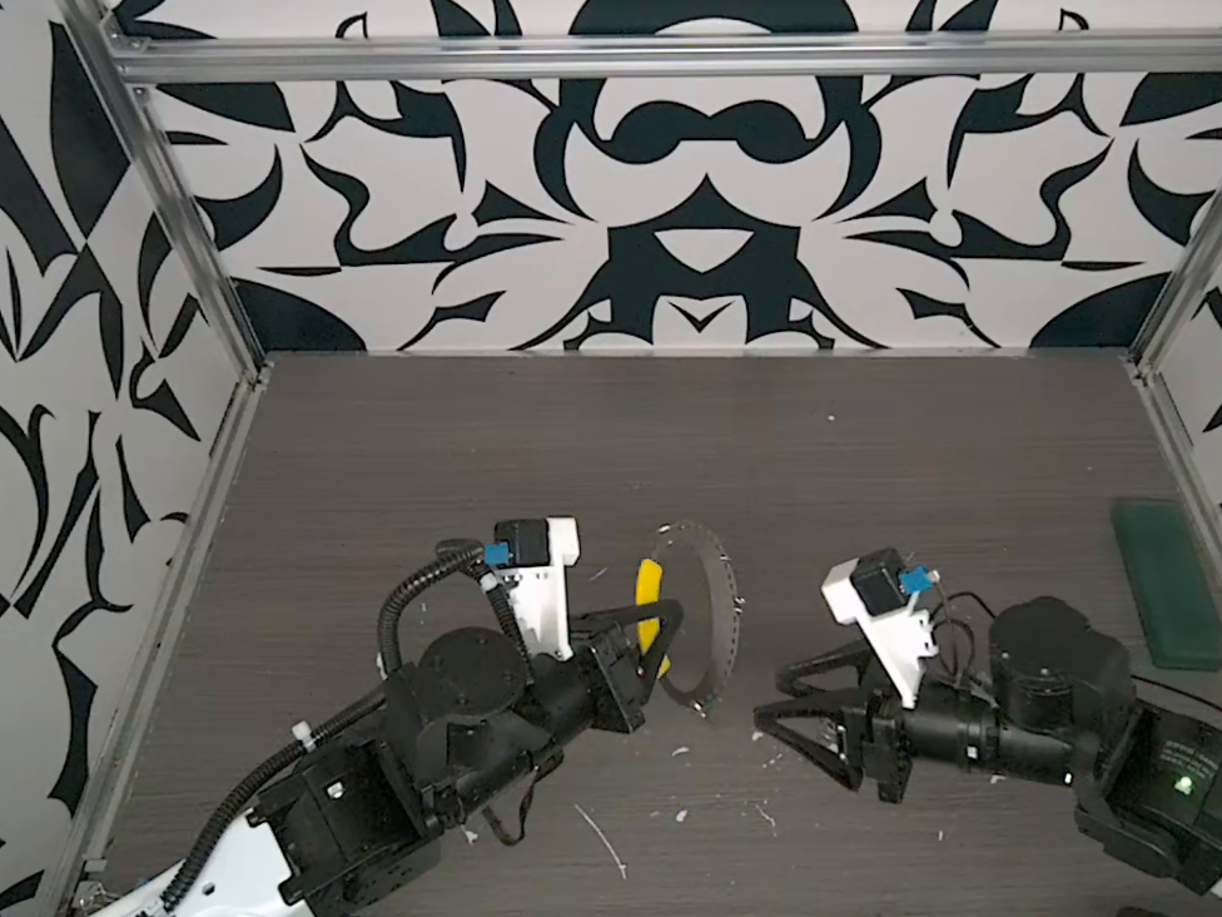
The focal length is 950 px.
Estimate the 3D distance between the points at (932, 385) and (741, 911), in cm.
69.2
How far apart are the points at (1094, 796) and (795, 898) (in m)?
0.38
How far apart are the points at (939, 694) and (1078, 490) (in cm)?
63.2
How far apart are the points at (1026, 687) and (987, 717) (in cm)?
6.3
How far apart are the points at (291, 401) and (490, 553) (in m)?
0.76
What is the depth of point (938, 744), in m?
0.58
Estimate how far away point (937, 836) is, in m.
0.85
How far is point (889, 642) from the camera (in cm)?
58.6
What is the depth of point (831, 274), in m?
1.19
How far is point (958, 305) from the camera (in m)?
1.23
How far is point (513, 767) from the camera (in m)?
0.56
